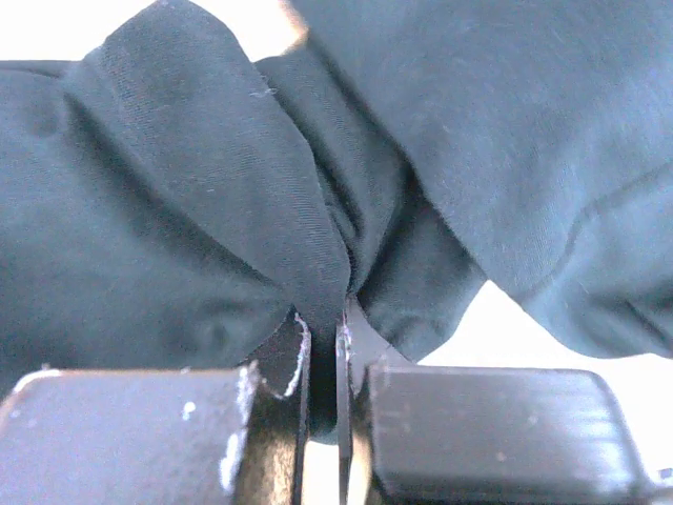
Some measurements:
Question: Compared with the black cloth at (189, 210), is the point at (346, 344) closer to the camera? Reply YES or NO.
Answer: YES

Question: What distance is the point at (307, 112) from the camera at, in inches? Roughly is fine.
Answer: 6 inches

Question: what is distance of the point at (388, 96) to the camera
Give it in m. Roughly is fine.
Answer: 0.16 metres

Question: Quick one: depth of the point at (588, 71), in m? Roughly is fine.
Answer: 0.16 metres

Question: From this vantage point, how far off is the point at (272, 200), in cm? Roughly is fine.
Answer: 15 centimetres

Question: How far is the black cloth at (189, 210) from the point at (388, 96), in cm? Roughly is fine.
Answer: 9 centimetres

